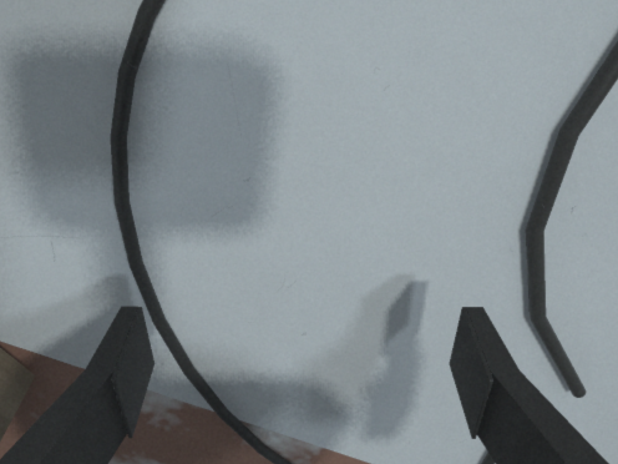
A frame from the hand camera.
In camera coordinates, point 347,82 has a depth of 117 millimeters.
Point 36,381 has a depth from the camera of 171 millimeters.
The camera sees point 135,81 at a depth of 116 millimeters.
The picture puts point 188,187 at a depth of 131 millimeters.
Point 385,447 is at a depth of 192 millimeters.
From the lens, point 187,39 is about 111 millimeters away.
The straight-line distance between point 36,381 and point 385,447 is 123 millimeters.
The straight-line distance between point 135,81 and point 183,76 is 11 millimeters.
